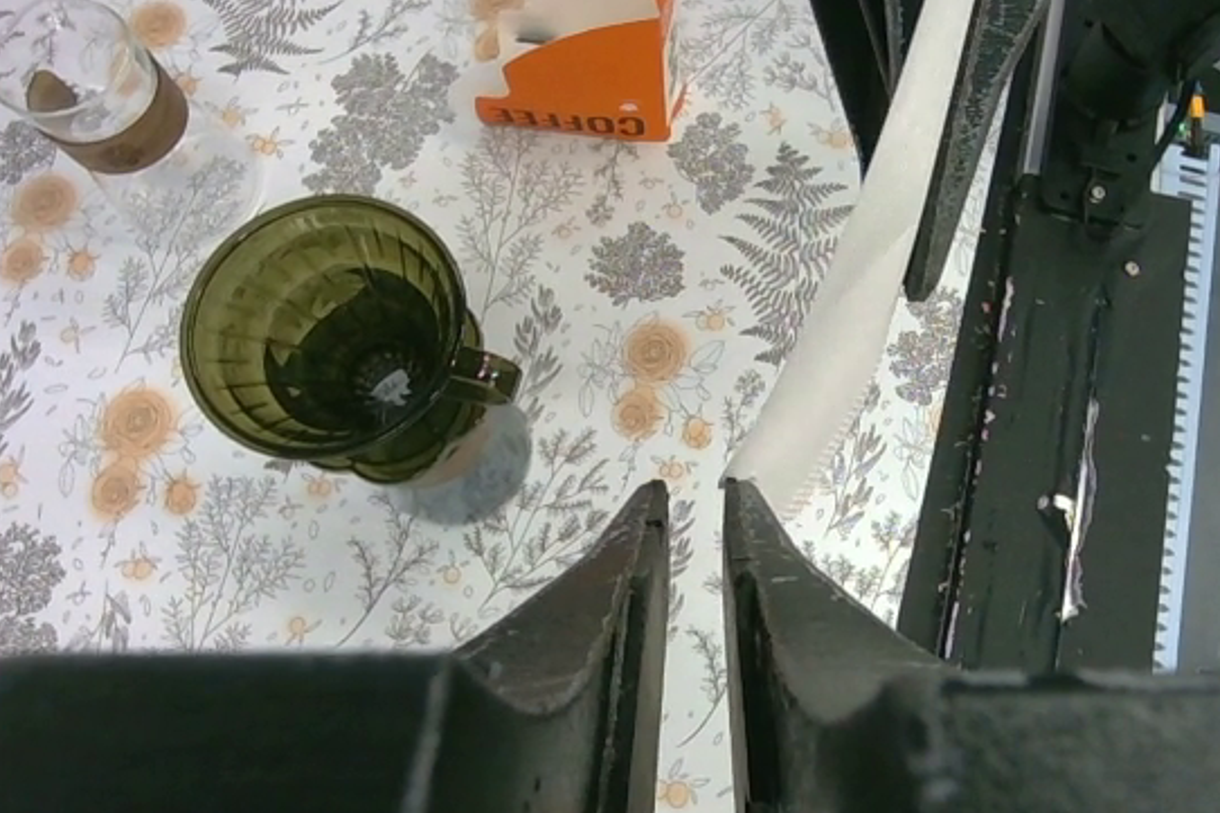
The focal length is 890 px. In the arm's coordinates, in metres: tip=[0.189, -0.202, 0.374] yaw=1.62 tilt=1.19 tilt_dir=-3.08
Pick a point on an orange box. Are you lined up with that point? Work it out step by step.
Orange box: at (588, 50)
Going straight down, the gripper lands at: (719, 630)
Error right in the picture ≈ -0.068 m
Error up in the picture ≈ 0.305 m
Picture right, in the arm's axes = (cos(yaw), sin(yaw)) = (cos(1.62), sin(1.62)) = (-0.049, 0.999)
Picture up, in the arm's axes = (-sin(yaw), cos(yaw)) = (-0.999, -0.049)
Move = error right × picture right + error up × picture up = -0.068 × (-0.049, 0.999) + 0.305 × (-0.999, -0.049) = (-0.301, -0.083) m
New position = tip + move = (0.189, -0.202) + (-0.301, -0.083) = (-0.112, -0.285) m
Distance to move = √((-0.301)² + (-0.083)²) = 0.312 m
Lined up (within 0.02 m)? 0.312 ≥ 0.02, so no
